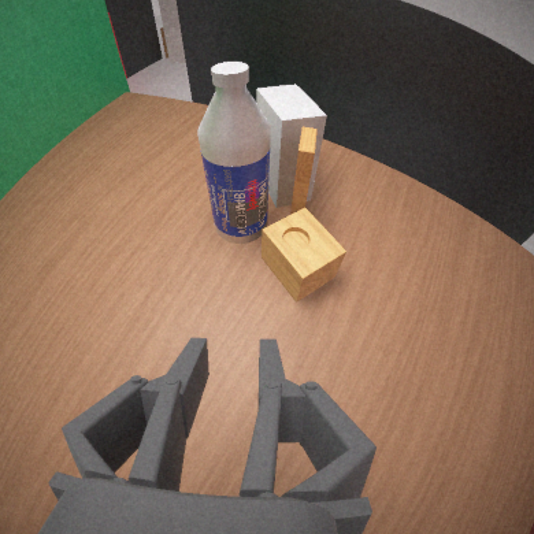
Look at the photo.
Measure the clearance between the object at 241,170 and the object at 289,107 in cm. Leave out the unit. 1.8
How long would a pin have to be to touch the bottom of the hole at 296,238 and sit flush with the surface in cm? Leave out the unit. 0.7
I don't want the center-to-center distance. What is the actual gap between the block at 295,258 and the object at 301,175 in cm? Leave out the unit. 0.7
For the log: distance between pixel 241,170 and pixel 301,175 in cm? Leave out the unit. 6.7
